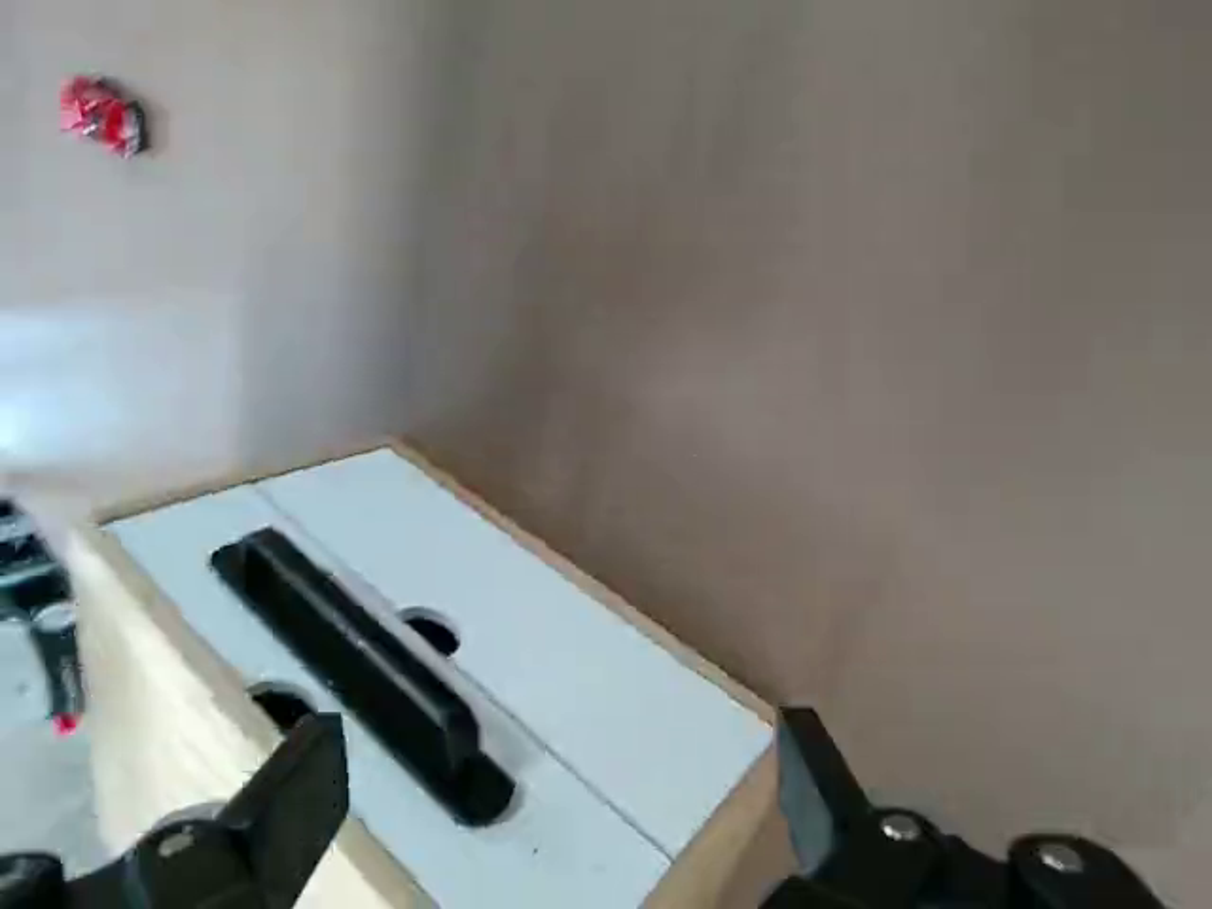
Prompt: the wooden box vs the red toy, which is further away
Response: red toy

